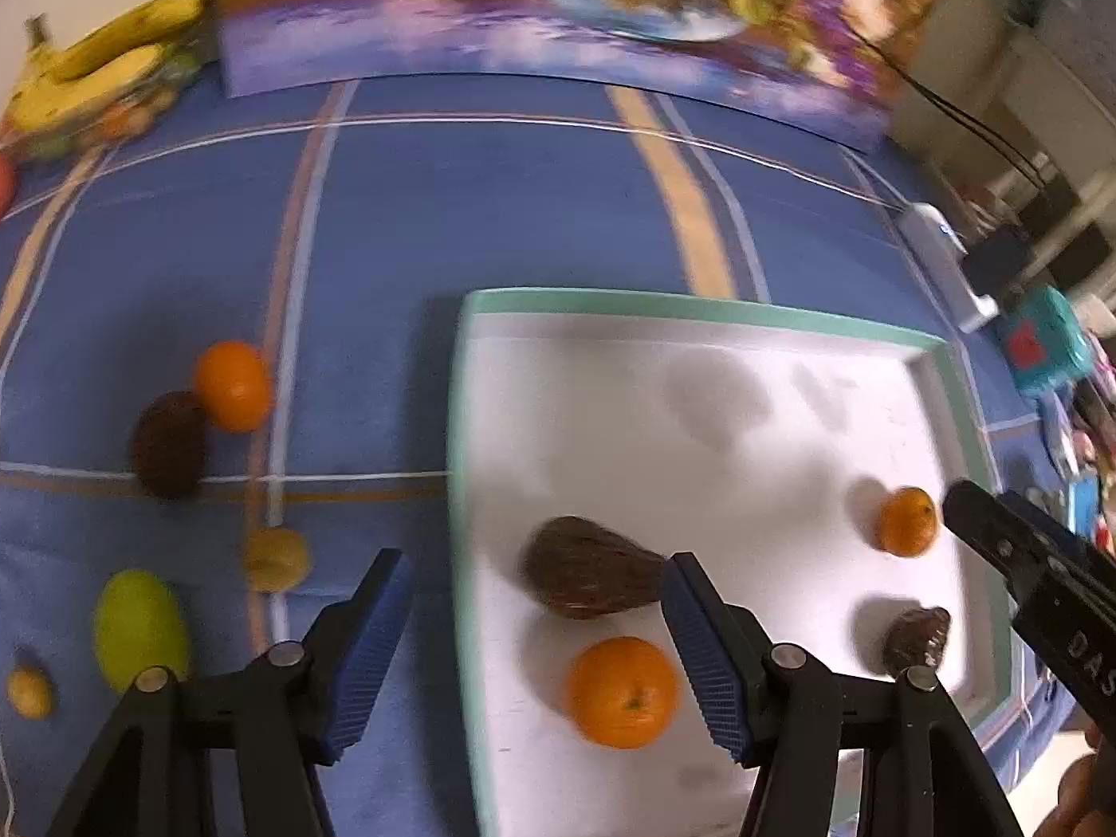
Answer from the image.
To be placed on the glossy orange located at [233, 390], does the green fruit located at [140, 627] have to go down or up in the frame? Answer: up
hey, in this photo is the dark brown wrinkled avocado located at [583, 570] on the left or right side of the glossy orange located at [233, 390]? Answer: right
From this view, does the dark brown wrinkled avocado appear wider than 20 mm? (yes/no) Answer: yes
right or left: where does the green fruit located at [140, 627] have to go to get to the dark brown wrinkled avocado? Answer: right
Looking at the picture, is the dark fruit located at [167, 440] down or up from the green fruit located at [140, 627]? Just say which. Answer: up
